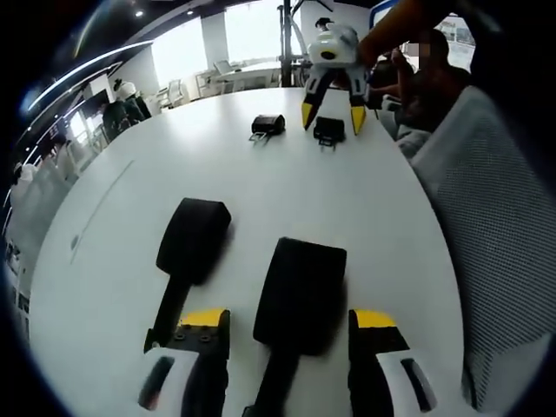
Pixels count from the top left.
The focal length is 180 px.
What's the z-distance of the surface at <232, 170> from the camera?
22.6 centimetres.
For the surface at <150, 171> and the surface at <203, 89>, which is farther from the camera?
The surface at <203, 89>.
What depth does the camera see the surface at <215, 164> at?
23.9 centimetres.
